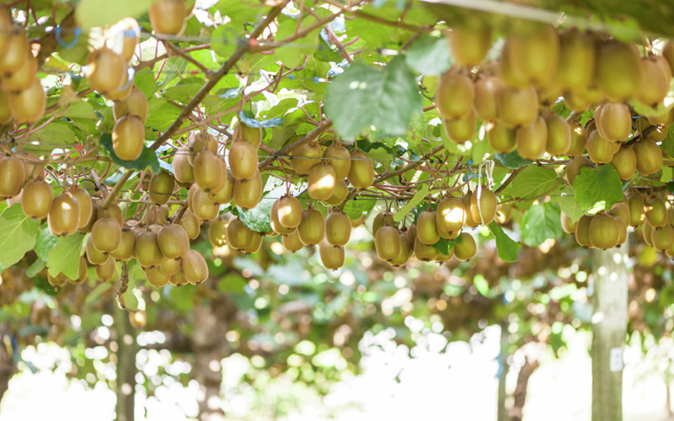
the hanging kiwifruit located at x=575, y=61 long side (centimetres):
6
